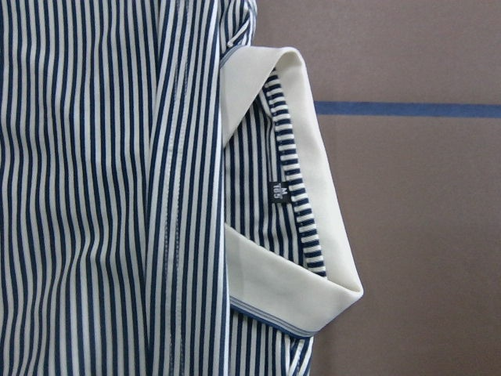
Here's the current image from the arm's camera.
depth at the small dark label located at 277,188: 229 millimeters.
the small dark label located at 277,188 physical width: 13 millimeters.
